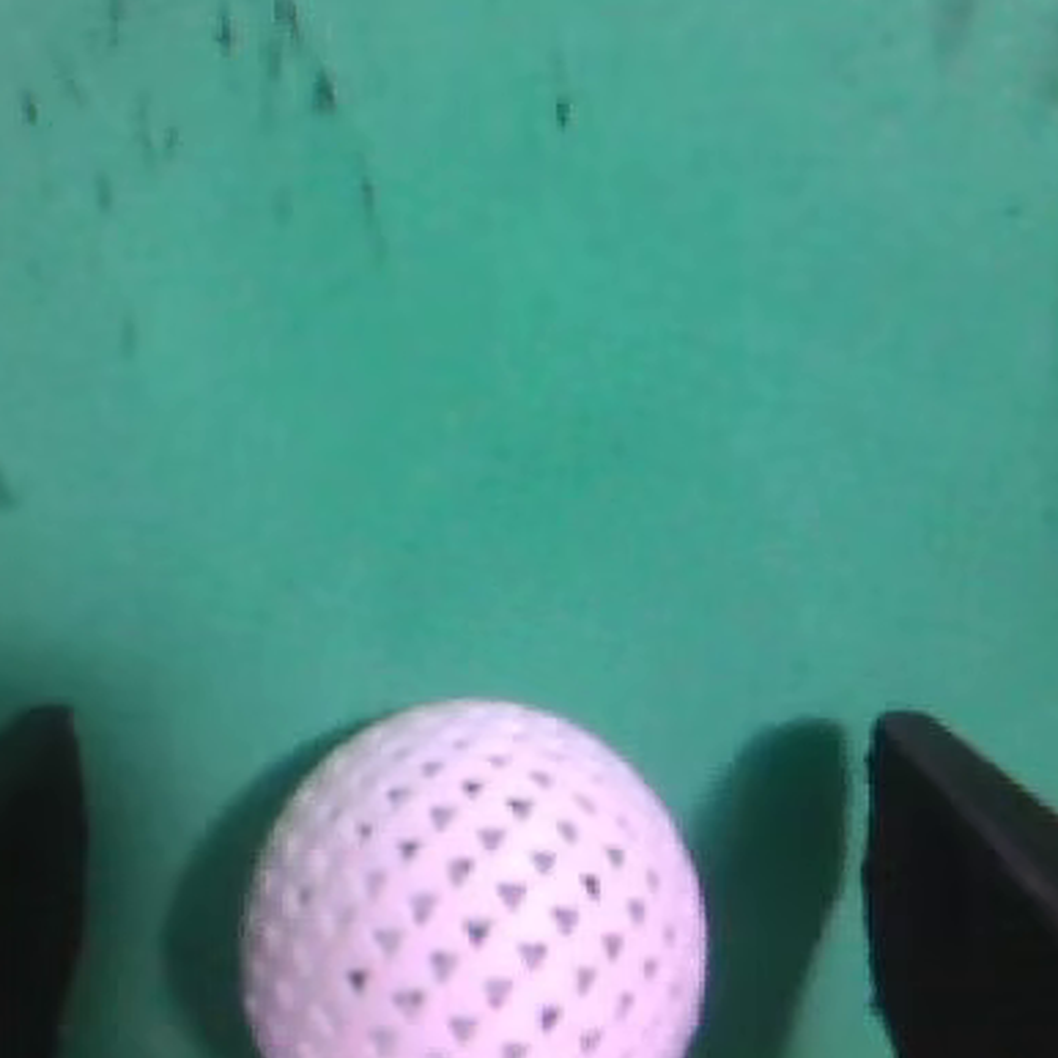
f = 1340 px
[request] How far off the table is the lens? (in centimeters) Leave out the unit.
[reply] 12.7
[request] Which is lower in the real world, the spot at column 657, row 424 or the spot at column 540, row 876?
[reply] spot at column 657, row 424
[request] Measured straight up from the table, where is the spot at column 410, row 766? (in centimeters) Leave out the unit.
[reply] 2.3
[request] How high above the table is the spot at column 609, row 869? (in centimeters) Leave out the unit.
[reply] 2.7
